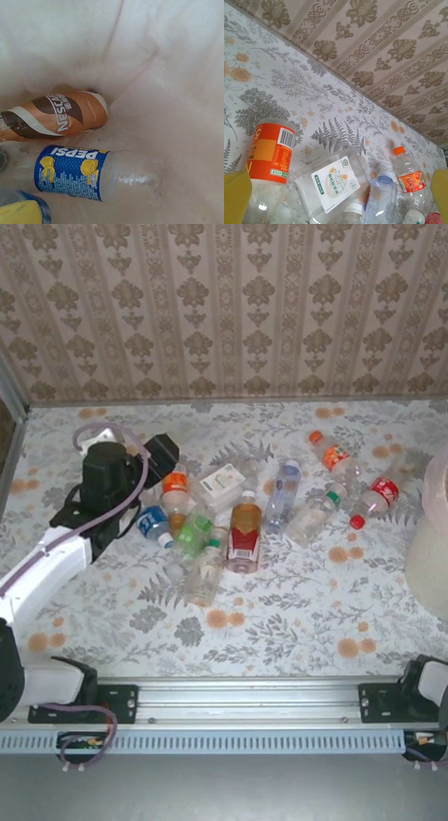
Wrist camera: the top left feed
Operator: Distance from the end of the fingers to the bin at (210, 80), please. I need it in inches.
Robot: Estimated at 3.8 inches.
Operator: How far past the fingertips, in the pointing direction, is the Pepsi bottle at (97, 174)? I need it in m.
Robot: About 0.098 meters, forward only.
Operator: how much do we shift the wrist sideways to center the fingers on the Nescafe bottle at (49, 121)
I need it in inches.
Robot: 3.8 inches to the left, approximately.
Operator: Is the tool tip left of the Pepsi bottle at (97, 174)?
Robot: No
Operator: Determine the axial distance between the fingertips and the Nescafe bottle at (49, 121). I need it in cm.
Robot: 13.5 centimeters more.
